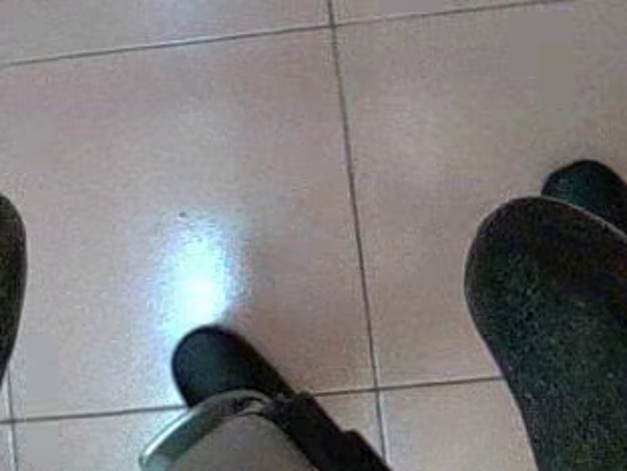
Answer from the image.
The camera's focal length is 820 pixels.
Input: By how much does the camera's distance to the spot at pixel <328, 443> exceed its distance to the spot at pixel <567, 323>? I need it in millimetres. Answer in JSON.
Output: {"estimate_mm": 183}
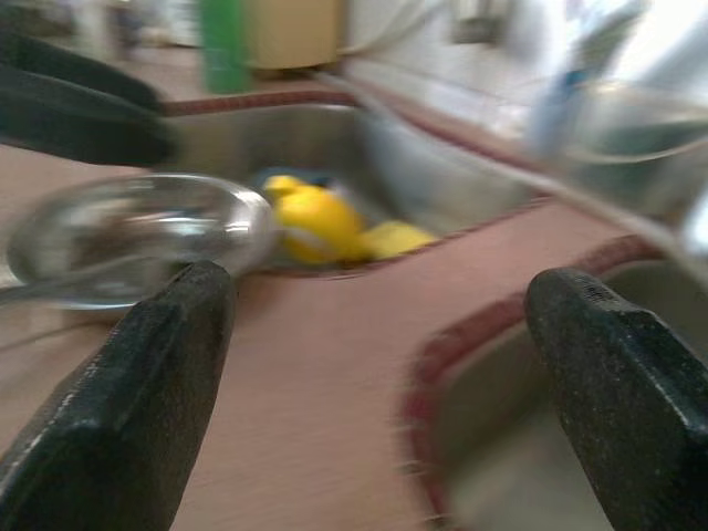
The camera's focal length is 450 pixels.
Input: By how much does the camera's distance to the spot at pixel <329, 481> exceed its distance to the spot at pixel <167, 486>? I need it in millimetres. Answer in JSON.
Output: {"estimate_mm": 97}
